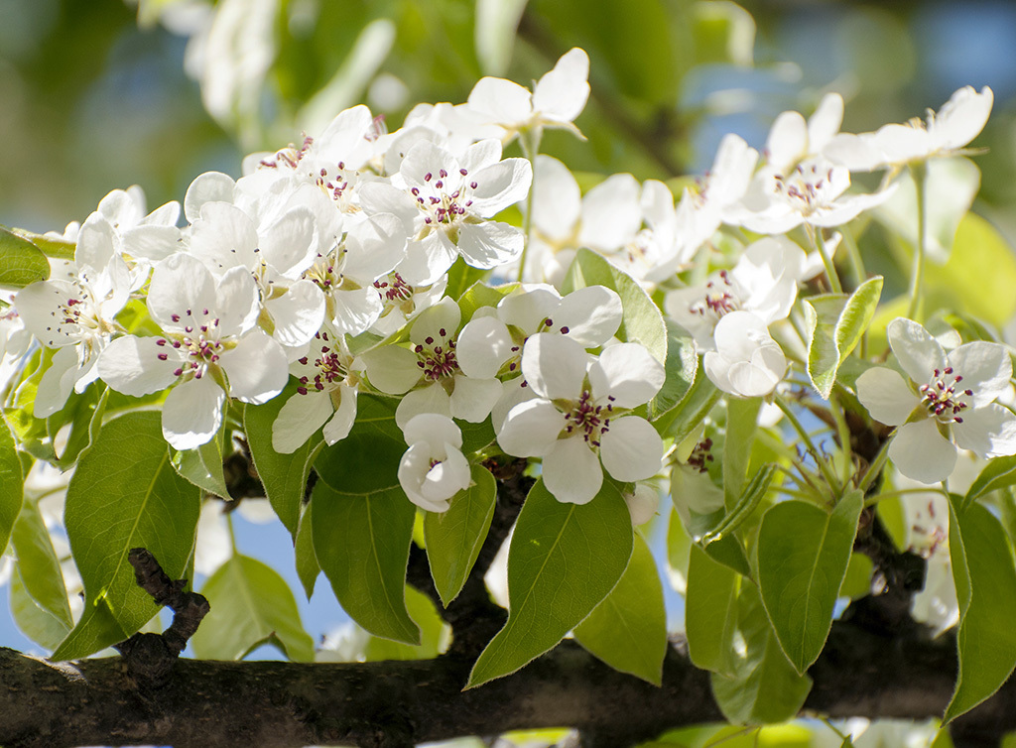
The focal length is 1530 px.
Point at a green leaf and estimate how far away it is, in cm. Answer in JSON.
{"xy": [124, 523], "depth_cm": 28.0}
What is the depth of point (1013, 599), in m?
0.286
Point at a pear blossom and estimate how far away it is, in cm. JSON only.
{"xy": [197, 348], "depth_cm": 25.9}
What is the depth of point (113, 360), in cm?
25.8
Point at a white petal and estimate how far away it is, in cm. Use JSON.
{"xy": [138, 365], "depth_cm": 26.0}
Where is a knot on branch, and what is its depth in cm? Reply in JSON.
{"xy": [178, 633], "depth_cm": 28.4}
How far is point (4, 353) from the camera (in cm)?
29.0
